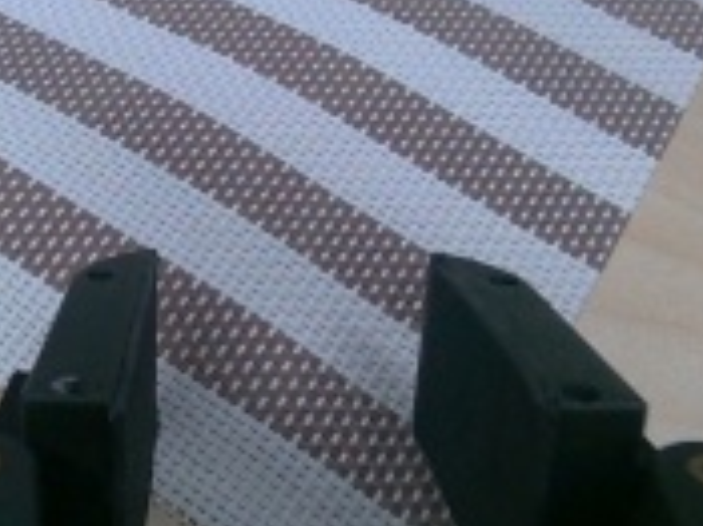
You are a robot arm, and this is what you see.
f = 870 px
Check: the spot at pixel x=439, y=238 nearer than 8 cm to camera? Return a boolean. false
Check: the spot at pixel x=612, y=315 nearer than 6 cm to camera? Return a boolean. false
Check: the spot at pixel x=118, y=222 nearer than 4.9 cm to camera? Return a boolean. false
Check: the spot at pixel x=118, y=110 nearer than 7 cm to camera? Return a boolean. false
Check: the spot at pixel x=351, y=258 nearer than 9 cm to camera? Return a boolean. false
